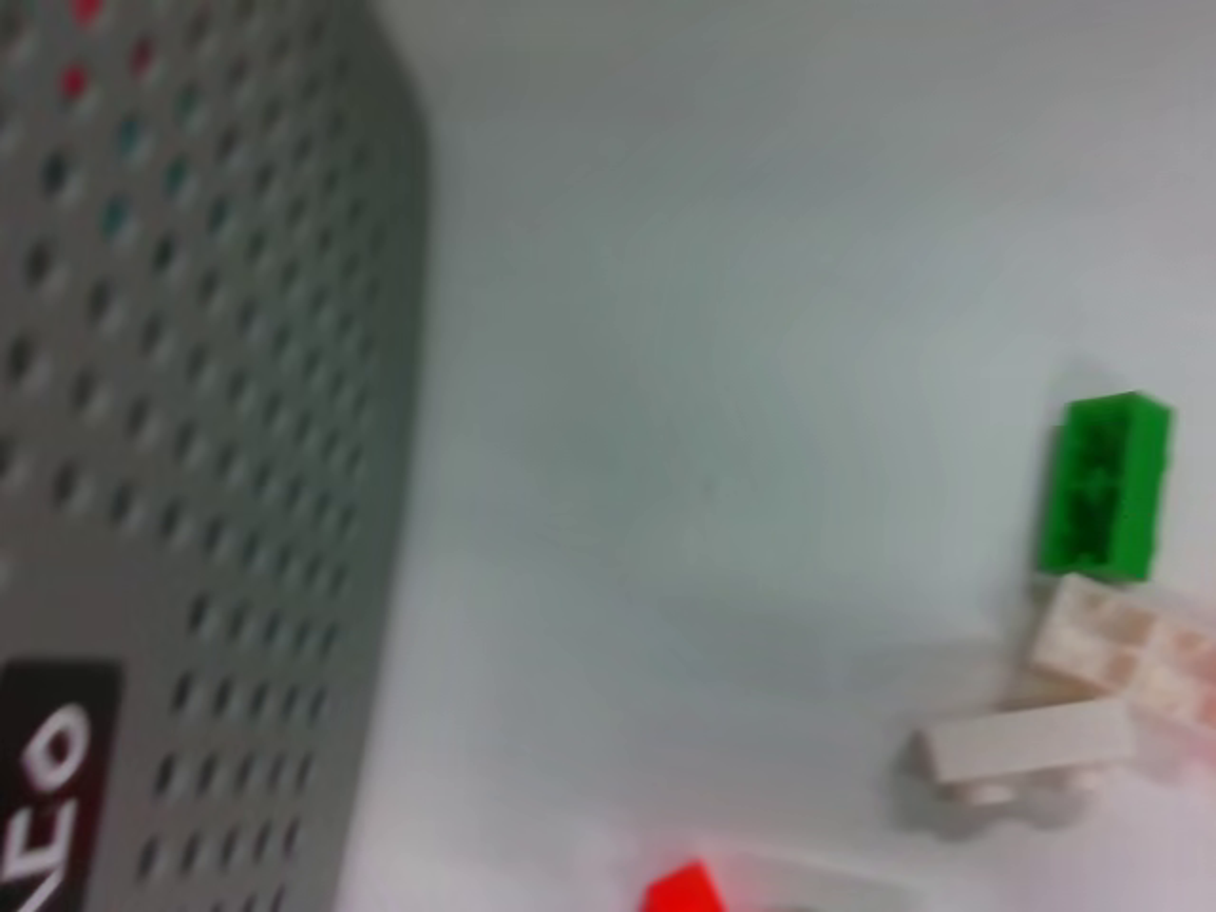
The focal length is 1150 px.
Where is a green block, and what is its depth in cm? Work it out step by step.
Location: (1102, 485)
Endpoints: (1090, 576), (1118, 394)
Apparent size = √((1118 − 1090)² + (576 − 394)²) = 184 px
True size ≈ 3.2 cm
Distance from the camera = focal length × true size / apparent size = 1150 × 3.2 / 184 = 20.0 cm
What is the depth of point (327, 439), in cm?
18.1
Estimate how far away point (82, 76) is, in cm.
11.9
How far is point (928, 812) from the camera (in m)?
0.201
